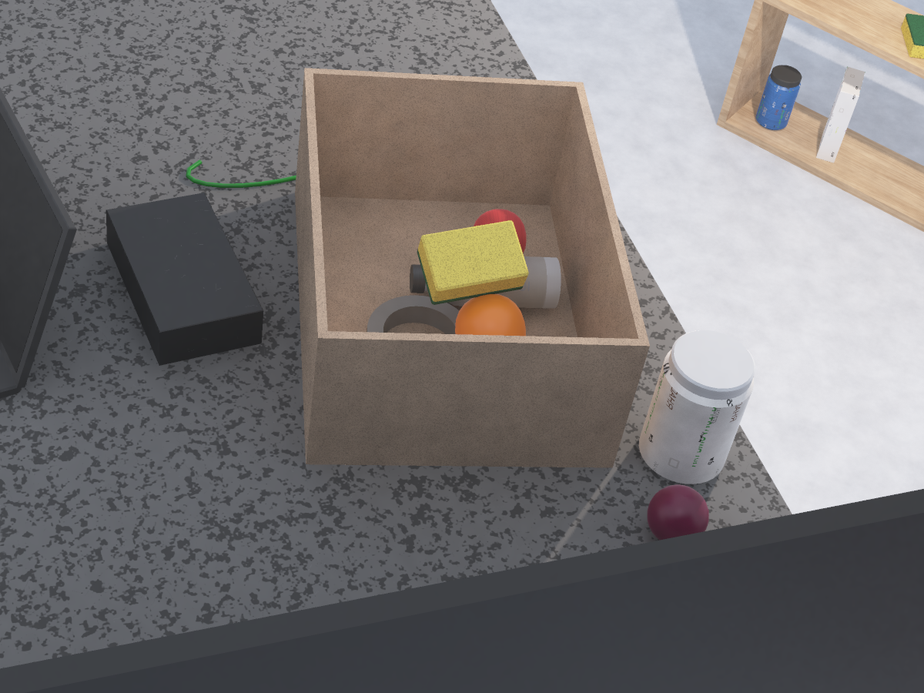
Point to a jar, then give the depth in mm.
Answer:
(697, 406), 1479 mm

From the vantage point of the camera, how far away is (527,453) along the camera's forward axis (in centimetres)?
153.5

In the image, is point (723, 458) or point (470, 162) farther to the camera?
point (470, 162)

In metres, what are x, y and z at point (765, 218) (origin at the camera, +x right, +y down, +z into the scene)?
(0.604, -0.255, 3.172)

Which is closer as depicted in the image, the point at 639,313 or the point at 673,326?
the point at 639,313

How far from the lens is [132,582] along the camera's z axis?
139.4cm

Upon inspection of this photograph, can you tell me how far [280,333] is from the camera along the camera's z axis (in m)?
1.633

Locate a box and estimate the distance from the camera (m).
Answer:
(183, 278), 1.602 m

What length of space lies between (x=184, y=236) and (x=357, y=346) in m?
0.327

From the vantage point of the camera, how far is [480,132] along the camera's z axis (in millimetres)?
1747

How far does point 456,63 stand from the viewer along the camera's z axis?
6.598 ft

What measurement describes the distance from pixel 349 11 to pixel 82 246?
56.1cm

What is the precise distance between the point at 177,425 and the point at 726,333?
1.586 m

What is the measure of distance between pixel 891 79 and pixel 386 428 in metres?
2.434

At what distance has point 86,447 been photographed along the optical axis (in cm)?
149.4

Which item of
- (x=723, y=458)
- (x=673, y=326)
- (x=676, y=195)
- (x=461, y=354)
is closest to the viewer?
(x=461, y=354)

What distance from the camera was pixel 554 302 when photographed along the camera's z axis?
5.517 ft

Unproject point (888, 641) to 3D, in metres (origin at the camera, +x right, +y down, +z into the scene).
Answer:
(0.340, 0.235, 1.271)

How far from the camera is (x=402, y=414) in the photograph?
1.478m
